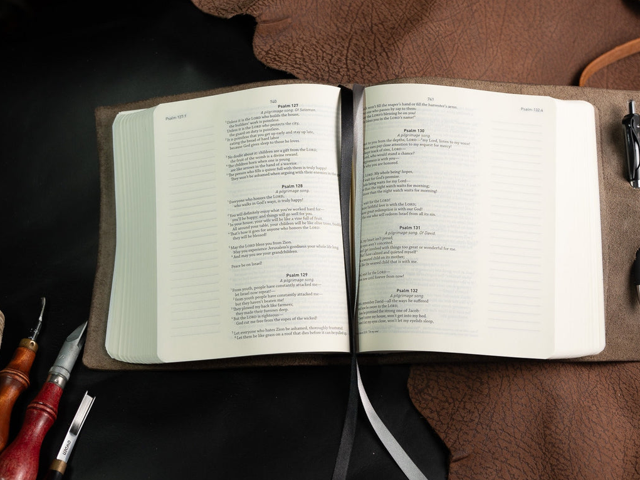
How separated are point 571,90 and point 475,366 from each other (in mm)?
315

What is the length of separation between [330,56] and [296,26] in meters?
0.06

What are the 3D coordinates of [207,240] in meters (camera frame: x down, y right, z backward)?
(0.00, -0.11, -0.65)

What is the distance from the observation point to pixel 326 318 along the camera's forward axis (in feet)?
2.01

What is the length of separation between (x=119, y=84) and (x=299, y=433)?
1.55 ft

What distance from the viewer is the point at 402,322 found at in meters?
0.60

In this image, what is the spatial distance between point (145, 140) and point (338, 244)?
0.78 ft

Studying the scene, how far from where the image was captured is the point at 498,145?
0.65 m

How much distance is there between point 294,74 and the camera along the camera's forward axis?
0.75m

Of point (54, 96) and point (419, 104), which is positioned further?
point (54, 96)

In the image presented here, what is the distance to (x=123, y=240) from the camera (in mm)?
684

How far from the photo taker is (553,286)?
2.05ft

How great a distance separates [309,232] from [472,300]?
169 mm

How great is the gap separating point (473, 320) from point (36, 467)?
1.42ft

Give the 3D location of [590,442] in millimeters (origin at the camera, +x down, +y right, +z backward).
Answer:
(198, 266, -614)

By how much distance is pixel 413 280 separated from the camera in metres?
0.61

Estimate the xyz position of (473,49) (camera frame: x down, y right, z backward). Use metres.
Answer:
(-0.23, 0.18, -0.77)

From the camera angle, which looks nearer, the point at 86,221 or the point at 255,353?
the point at 255,353

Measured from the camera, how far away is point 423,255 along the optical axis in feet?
2.00

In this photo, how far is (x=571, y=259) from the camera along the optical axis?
2.08 feet

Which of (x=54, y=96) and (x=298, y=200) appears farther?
(x=54, y=96)
